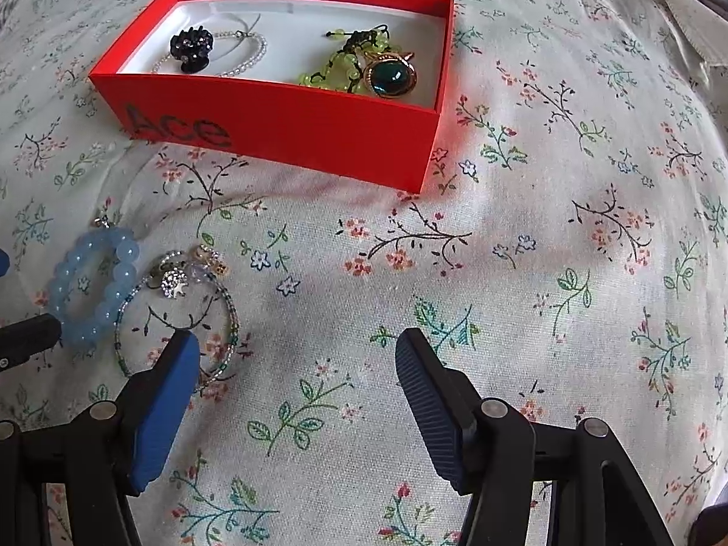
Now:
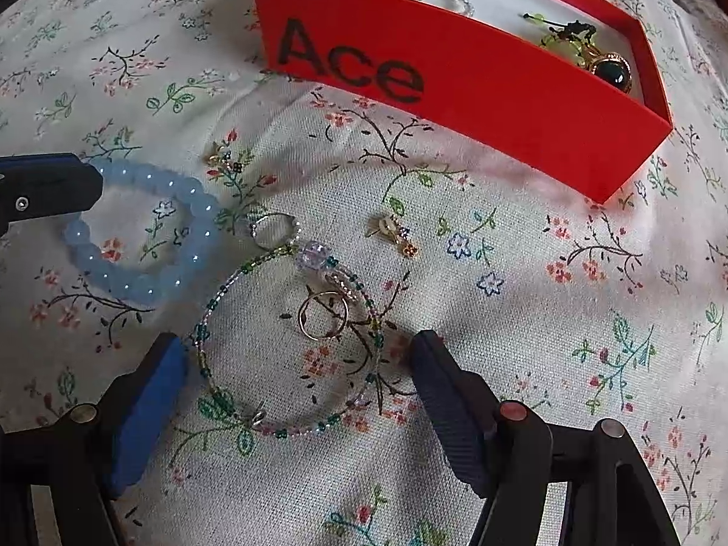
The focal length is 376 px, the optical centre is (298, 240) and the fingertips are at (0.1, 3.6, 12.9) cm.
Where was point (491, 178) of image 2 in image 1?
[285, 199]
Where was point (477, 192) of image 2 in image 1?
[269, 213]
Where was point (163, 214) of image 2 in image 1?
[72, 267]
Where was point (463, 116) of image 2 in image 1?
[267, 149]
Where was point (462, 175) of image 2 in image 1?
[257, 202]
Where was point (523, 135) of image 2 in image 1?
[315, 153]
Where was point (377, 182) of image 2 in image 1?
[191, 223]
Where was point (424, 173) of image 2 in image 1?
[225, 208]
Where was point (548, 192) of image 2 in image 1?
[347, 197]
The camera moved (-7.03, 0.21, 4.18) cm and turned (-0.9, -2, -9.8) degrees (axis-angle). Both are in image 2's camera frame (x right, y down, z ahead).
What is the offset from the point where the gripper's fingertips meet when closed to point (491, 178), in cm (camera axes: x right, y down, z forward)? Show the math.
Match in image 1: (285, 199)
Lens distortion: too large to triangulate
Depth ~ 13.0 cm
Right of the camera ~ 7.4 cm
Down from the camera ~ -2.4 cm
From the fingertips = (right, down, depth) - fingertips = (7.4, -2.4, 13.0) - (0.1, 3.6, 12.9) = (7.3, -6.0, 0.1) cm
Between the fingers? no
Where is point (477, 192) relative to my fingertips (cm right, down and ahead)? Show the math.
Match in image 1: (269, 213)
Lens distortion: too large to triangulate
Depth ~ 12.7 cm
Right of the camera ~ 6.6 cm
Down from the camera ~ -1.8 cm
From the fingertips = (right, down, depth) - fingertips = (6.6, -1.8, 12.7) - (0.1, 3.6, 12.9) = (6.5, -5.4, -0.2) cm
Between the fingers? no
